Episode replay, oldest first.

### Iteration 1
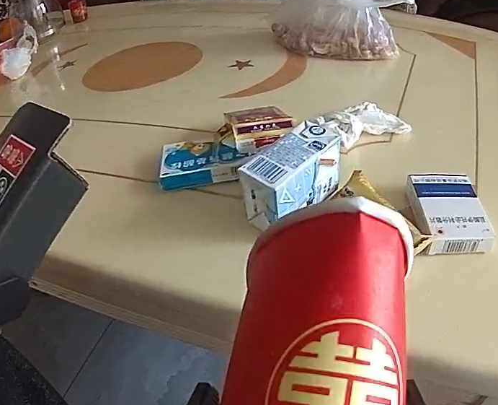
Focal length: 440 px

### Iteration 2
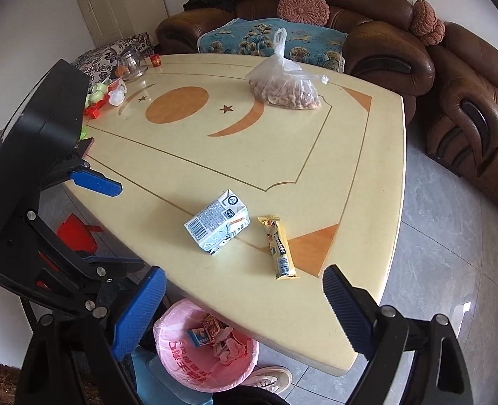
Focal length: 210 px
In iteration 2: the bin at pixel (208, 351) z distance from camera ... 0.564m.
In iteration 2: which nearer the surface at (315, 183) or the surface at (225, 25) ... The surface at (315, 183).
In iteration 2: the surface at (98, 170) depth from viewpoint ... 0.470m.
